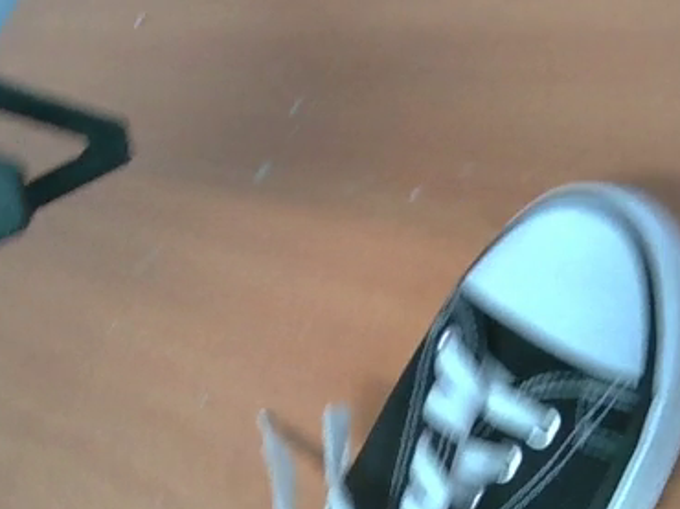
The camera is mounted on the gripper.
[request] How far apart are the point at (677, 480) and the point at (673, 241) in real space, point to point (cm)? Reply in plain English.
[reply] ~7.3 centimetres
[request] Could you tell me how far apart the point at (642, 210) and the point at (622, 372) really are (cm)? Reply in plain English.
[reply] About 5.1 centimetres, straight-line.
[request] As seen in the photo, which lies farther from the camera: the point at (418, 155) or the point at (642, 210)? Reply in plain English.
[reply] The point at (418, 155) is the more distant one.
